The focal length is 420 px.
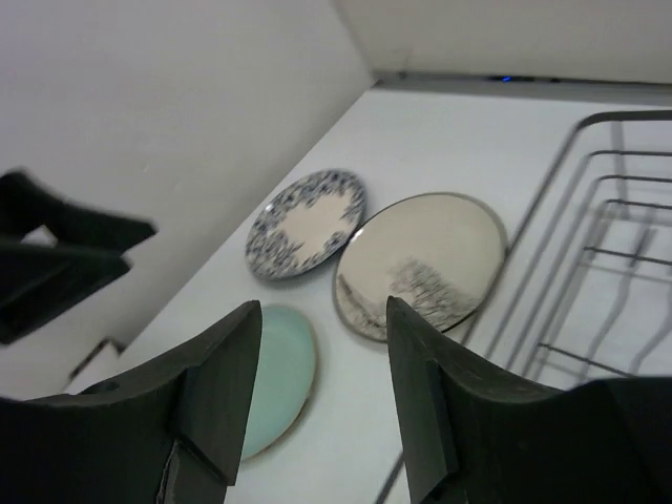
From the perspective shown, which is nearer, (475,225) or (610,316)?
(610,316)

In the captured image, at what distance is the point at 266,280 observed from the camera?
0.627 metres

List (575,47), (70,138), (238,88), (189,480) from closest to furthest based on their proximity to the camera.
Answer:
1. (189,480)
2. (575,47)
3. (70,138)
4. (238,88)

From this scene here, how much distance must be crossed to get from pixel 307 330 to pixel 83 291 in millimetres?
278

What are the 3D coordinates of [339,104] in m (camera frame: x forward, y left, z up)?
(0.853, -0.003, 0.310)

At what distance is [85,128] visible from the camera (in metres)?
0.610

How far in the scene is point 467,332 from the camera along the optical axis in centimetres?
41.5

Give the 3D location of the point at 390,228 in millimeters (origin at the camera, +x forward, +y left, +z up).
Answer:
(558, -70, 36)

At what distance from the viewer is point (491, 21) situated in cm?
58.9

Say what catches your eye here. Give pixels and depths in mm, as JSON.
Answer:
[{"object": "tree plate", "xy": [420, 263], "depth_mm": 498}]

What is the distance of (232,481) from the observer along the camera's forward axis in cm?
10.5

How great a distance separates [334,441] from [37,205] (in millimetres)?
341

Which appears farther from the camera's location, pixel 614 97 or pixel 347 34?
pixel 347 34

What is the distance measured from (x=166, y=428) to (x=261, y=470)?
0.423 metres

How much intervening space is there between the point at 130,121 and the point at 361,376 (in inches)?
20.64

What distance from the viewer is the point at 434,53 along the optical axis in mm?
712

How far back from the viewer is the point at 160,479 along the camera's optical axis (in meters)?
0.067

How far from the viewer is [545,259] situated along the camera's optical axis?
1.384 feet
